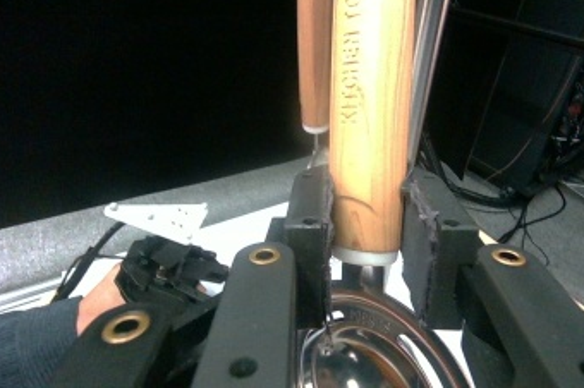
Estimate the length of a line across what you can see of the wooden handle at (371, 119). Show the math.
Physical size: about 2.0 cm
Edge pixels: (330, 118), (407, 121)
Size in pixels = sqrt((407 - 330)^2 + (121 - 118)^2) = 77 px
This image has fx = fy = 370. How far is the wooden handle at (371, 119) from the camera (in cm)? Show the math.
Distance = focal length * physical size / size in pixels = 370 * 2.0 / 77 = 9.6 cm
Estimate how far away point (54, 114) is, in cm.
114.5
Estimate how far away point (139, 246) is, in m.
0.339
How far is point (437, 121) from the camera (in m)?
1.695
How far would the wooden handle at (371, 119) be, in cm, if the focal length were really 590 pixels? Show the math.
Distance = focal length * physical size / size in pixels = 590 * 2.0 / 77 = 15.3 cm
